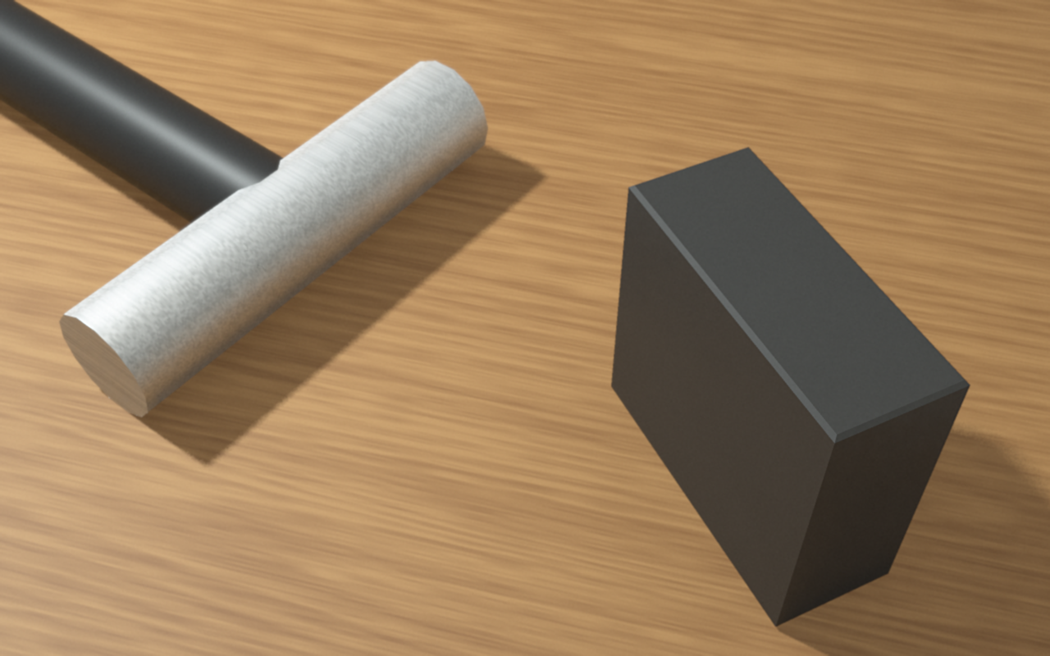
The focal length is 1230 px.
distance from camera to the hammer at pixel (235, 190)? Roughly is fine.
11 inches
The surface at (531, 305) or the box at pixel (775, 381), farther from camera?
the surface at (531, 305)
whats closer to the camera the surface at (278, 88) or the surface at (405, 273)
the surface at (405, 273)
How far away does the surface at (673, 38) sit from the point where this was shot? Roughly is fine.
14 inches
